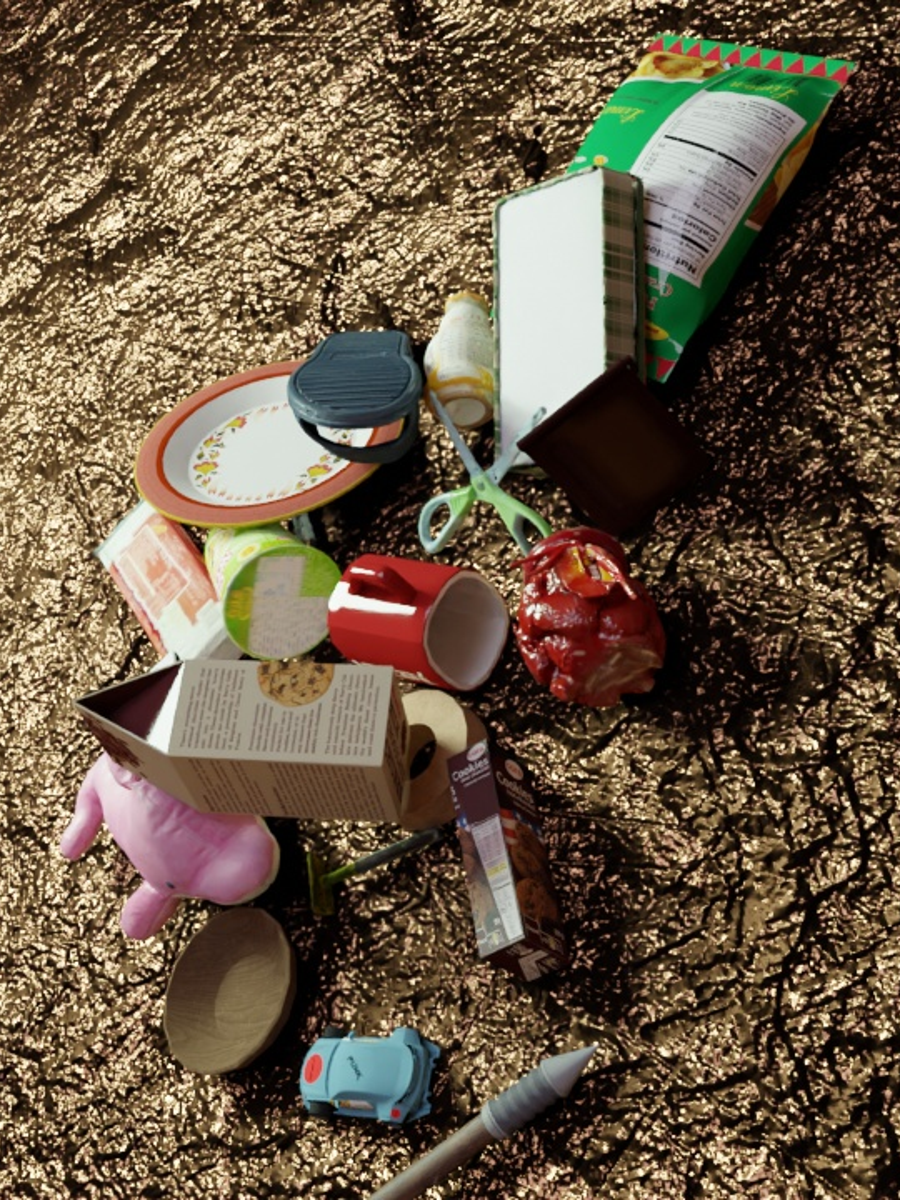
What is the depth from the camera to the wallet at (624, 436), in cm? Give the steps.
Edges: (560, 406), (650, 520)
Real size across the view ~ 9.6 cm
Size in the image = sqrt((650 - 560)**2 + (520 - 406)**2) = 145 px
Focal length ~ 1530 px
Distance from the camera = focal length * real size / size in the image = 1530 * 9.6 / 145 = 101.3 cm
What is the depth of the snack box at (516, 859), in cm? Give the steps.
Edges: (484, 739), (528, 981)
Real size across the view ~ 15.4 cm
Size in the image = sqrt((528 - 484)**2 + (981 - 739)**2) = 246 px
Distance from the camera = focal length * real size / size in the image = 1530 * 15.4 / 246 = 95.8 cm
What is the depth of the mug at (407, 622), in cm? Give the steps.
Edges: (328, 598), (506, 643)
Real size across the view ~ 12.8 cm
Size in the image = sqrt((506 - 328)**2 + (643 - 598)**2) = 184 px
Distance from the camera = focal length * real size / size in the image = 1530 * 12.8 / 184 = 106.4 cm
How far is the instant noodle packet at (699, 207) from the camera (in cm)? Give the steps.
Edges: (844, 59), (648, 378)
Real size across the view ~ 27.3 cm
Size in the image = sqrt((844 - 648)**2 + (378 - 59)**2) = 374 px
Distance from the camera = focal length * real size / size in the image = 1530 * 27.3 / 374 = 111.7 cm
